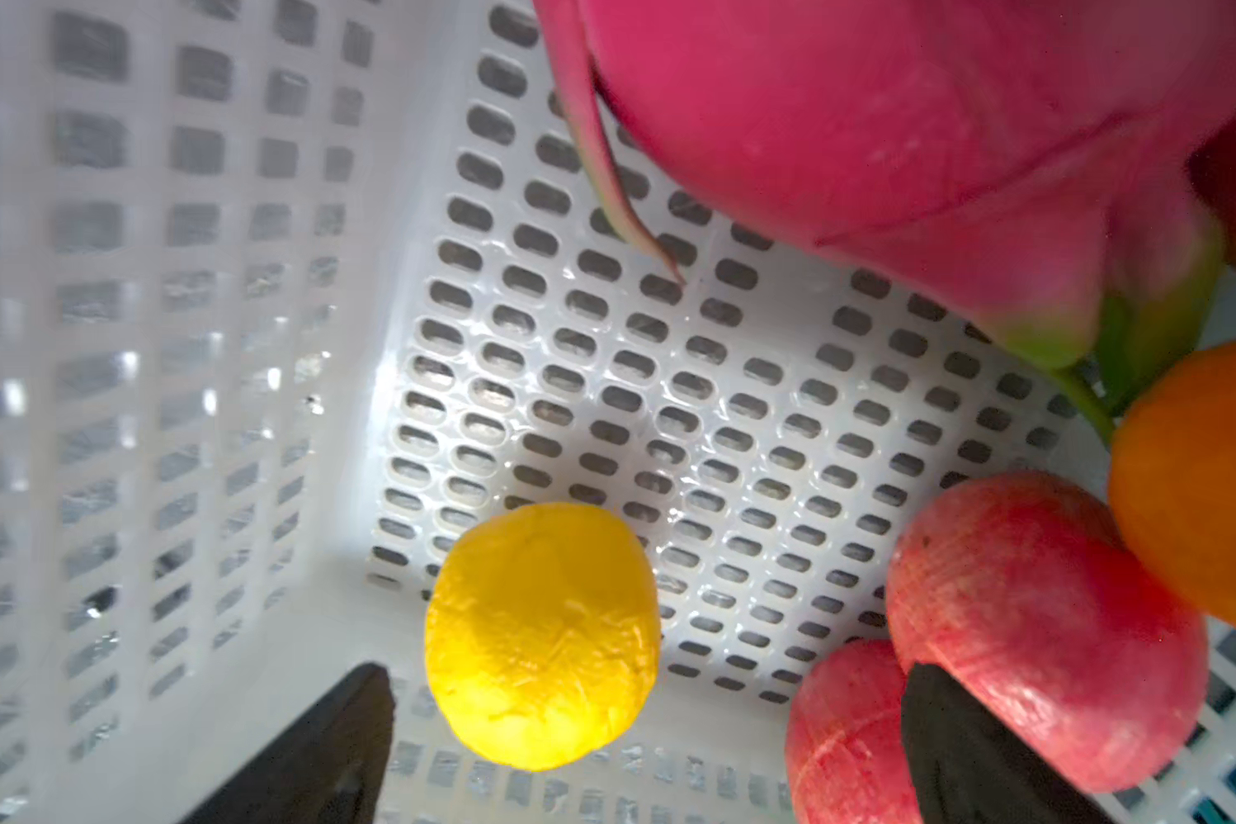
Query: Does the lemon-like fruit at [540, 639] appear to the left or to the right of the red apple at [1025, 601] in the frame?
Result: left
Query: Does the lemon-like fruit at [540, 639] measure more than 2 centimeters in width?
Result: yes
